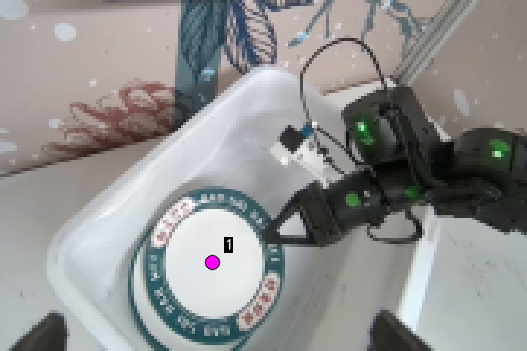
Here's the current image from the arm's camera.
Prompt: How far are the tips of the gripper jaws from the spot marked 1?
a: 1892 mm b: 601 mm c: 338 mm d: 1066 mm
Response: c

